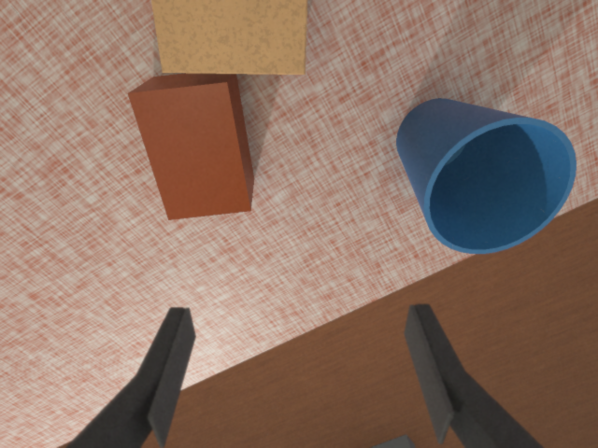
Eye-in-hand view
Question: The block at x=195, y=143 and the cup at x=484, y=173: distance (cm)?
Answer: roughly 18.7 centimeters

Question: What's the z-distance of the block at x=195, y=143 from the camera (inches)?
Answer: Depth: 8.4 inches.

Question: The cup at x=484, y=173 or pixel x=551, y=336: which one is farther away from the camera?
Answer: Pixel x=551, y=336 is farther.

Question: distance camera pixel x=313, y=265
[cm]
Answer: It's 32.7 centimeters away.

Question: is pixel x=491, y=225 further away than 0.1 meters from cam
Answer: yes

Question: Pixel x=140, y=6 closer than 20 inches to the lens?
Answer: yes

